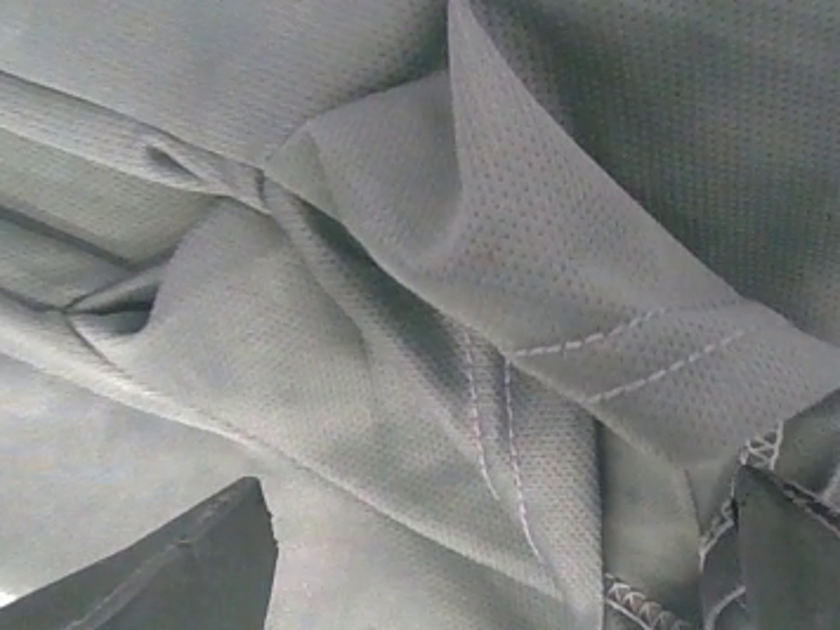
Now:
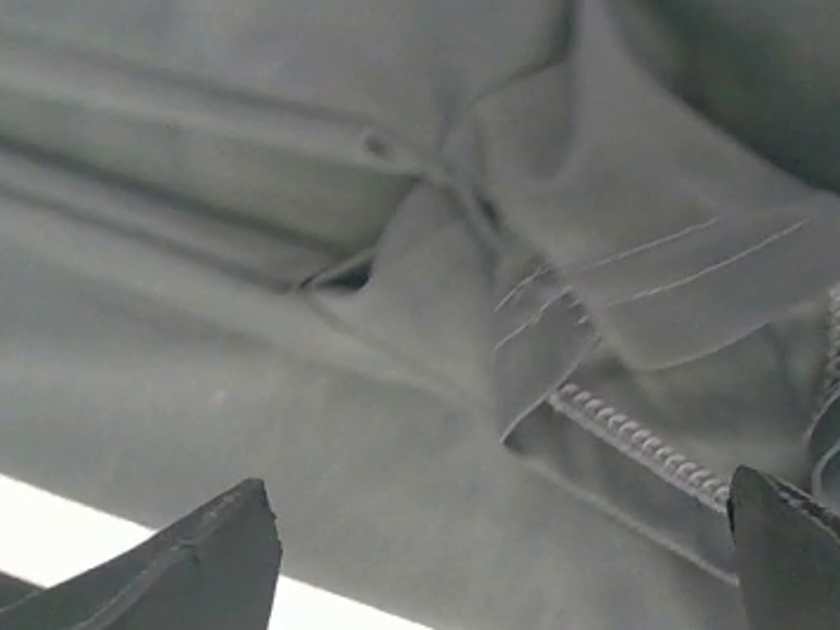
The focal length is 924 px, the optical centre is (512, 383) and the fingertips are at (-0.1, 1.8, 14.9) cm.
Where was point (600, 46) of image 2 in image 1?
[484, 79]
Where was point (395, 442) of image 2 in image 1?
[189, 482]
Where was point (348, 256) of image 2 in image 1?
[121, 276]
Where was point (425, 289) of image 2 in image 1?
[228, 330]
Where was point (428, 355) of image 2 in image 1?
[226, 402]
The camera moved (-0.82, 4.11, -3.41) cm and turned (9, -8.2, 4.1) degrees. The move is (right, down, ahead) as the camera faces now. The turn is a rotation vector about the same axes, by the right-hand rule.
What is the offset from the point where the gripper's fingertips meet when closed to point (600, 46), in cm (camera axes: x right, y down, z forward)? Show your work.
In image 1: (484, 79)
Lens distortion: small
Without the rotation = (484, 79) rotated by (-9, 8.2, -4.1) degrees = (599, 230)
Disparity in y = 230 - 46 = 184 px
Pixels from centre = 230 - 383 = -153 px
Depth = (focal length * move down - pixels from centre * move ahead) / disparity = (924 * 4.11 - (-153) * (-3.41)) / 184 = (3797.64 - 521.73) / 184 = 3275.91 / 184 = 17.8 cm
Right of the camera = (x - centre x) * depth / focal length = (600 - 512) * 17.8 / 924 = 1.7 cm
Down from the camera = (y - centre y) * depth / focal length = (46 - 383) * 17.8 / 924 = -6.5 cm
From the fingertips = (right, down, depth) - fingertips = (1.7, -6.5, 17.8) - (-0.1, 1.8, 14.9) = (1.8, -8.3, 2.9) cm
Between the fingers? no
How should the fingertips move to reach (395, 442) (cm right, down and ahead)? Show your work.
In image 1: (189, 482)
Lens distortion: small
Without the rotation = (189, 482) rotated by (-9, 8.2, -4.1) degrees = (337, 644)
Disparity in y = 644 - 442 = 202 px
Pixels from centre = 644 - 383 = 261 px
Depth = (focal length * move down - pixels from centre * move ahead) / disparity = (924 * 4.11 - 261 * (-3.41)) / 202 = (3797.64 - (-890.01)) / 202 = 4687.65 / 202 = 23.2 cm
Right of the camera = (x - centre x) * depth / focal length = (395 - 512) * 23.2 / 924 = -2.9 cm
Down from the camera = (y - centre y) * depth / focal length = (442 - 383) * 23.2 / 924 = 1.5 cm
From the fingertips = (right, down, depth) - fingertips = (-2.9, 1.5, 23.2) - (-0.1, 1.8, 14.9) = (-2.8, -0.3, 8.3) cm
Between the fingers? no
